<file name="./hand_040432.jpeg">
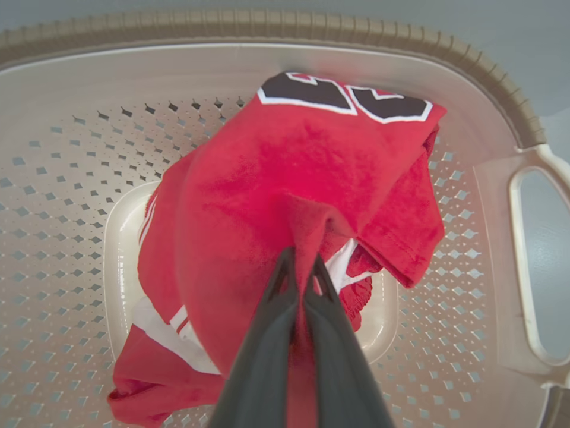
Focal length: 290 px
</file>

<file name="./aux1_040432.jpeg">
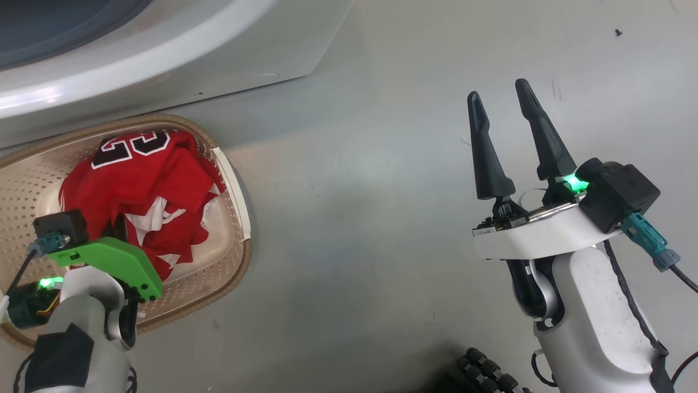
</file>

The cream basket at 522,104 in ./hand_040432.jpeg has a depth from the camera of eleven centimetres.
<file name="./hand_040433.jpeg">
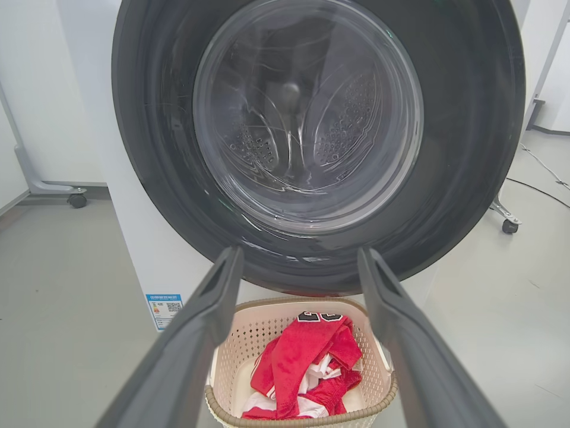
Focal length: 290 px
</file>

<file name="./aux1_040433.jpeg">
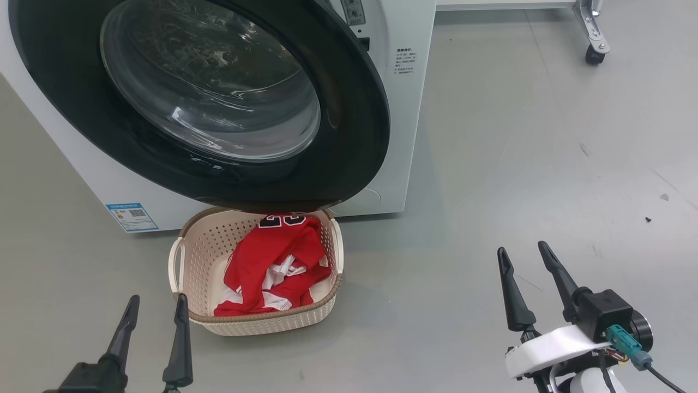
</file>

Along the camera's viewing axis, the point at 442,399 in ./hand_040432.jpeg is sixteen centimetres out.
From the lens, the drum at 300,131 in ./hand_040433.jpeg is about forty-six centimetres away.
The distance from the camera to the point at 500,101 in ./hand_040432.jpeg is twelve centimetres.
